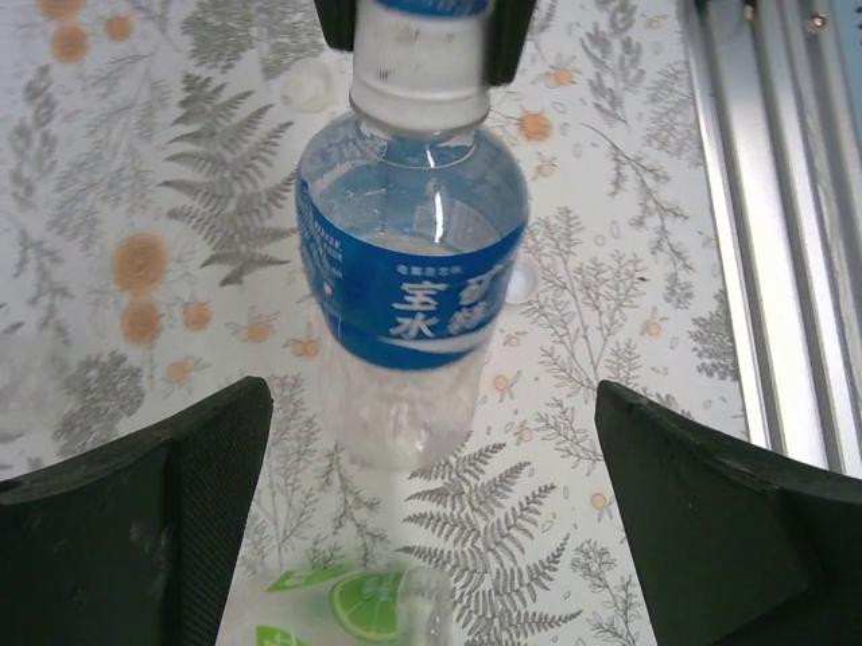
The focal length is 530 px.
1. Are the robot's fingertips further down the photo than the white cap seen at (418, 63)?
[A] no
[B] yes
[B]
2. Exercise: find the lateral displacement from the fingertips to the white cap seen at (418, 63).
Left by 3 mm.
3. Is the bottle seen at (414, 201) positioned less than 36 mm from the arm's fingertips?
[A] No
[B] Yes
[A]
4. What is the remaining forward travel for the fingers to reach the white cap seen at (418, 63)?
21 mm.
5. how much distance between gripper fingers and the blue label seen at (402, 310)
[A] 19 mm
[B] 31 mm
[B]
